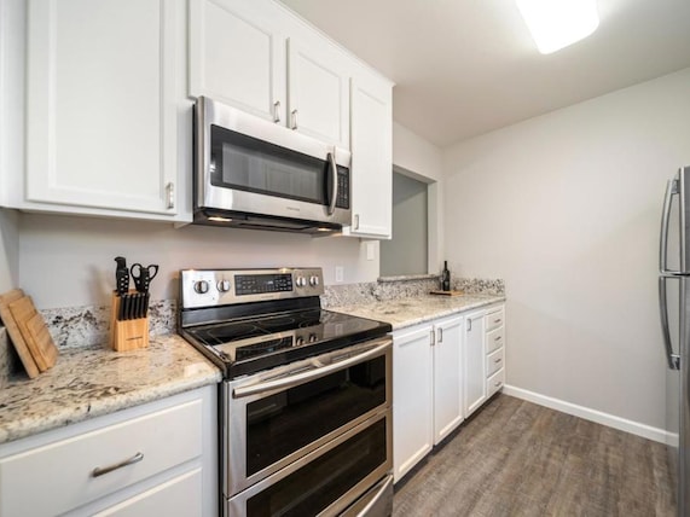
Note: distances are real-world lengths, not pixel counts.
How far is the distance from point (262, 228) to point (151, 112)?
0.71m

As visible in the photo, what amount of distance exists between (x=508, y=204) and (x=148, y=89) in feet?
8.95

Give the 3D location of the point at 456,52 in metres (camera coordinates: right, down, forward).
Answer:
(0.68, -1.25, 1.73)

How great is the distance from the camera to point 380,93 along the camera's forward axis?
1.95m

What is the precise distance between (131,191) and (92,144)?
0.57ft

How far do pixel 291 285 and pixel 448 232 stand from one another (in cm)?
205

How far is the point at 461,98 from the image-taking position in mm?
2209

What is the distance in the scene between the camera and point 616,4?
1.36 m

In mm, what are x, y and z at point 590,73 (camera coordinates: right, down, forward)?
(1659, -1250, 1869)

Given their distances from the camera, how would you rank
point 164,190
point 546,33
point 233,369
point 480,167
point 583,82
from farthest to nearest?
point 480,167
point 583,82
point 546,33
point 164,190
point 233,369

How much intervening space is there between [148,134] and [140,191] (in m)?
0.21

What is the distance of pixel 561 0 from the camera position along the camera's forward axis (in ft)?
4.30

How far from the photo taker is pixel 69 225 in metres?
1.19

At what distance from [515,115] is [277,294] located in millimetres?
2491

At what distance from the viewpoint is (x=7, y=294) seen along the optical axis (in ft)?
3.11

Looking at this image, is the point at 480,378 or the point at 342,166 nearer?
the point at 342,166

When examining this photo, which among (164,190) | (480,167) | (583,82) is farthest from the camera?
(480,167)

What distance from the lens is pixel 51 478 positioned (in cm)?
69

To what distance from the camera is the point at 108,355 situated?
108cm

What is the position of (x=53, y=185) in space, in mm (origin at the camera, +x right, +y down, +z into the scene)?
(-906, -228, 948)

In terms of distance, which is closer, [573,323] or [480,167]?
[573,323]

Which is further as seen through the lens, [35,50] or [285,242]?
[285,242]

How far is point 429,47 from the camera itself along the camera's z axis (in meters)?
1.70
